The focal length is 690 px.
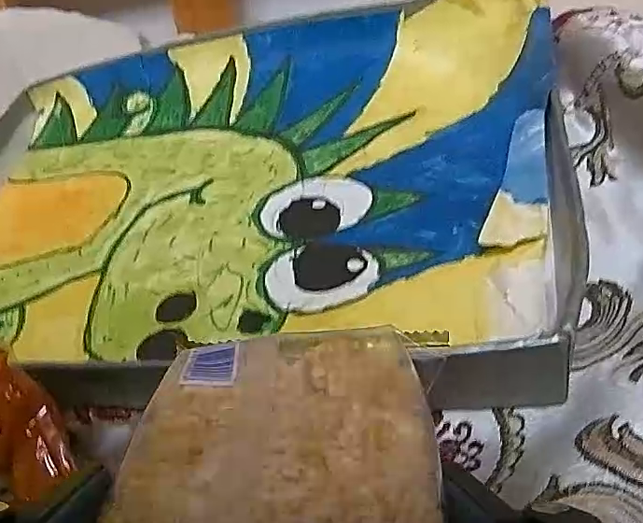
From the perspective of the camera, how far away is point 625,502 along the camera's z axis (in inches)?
6.20

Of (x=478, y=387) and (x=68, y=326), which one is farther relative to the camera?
(x=68, y=326)

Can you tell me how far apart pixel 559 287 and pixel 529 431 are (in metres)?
0.054

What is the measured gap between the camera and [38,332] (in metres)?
0.322

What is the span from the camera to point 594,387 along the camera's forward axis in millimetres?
212

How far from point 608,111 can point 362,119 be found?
13.2cm

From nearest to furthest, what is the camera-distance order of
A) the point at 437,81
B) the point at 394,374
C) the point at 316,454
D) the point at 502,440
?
the point at 316,454
the point at 394,374
the point at 502,440
the point at 437,81

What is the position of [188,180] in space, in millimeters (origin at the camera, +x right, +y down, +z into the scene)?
(-72, -45, 376)

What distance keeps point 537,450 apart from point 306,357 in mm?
80

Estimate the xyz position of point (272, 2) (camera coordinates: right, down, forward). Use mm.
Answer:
(-36, -203, 520)

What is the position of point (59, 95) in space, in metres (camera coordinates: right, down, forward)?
(-0.185, -0.121, 0.464)

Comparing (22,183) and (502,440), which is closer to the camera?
(502,440)

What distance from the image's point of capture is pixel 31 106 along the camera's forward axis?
46.7 cm

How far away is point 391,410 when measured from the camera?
0.475ft

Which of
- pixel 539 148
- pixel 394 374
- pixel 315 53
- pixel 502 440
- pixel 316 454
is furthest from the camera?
pixel 315 53

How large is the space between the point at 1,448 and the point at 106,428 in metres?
0.050

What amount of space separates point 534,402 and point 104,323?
0.640ft

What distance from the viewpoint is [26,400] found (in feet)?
0.742

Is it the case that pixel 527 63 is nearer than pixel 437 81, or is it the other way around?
pixel 527 63

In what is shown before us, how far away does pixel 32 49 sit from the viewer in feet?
1.616

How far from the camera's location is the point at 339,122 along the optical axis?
1.228 feet

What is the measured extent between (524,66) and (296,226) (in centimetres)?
13.9

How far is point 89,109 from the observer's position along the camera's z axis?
0.456 metres
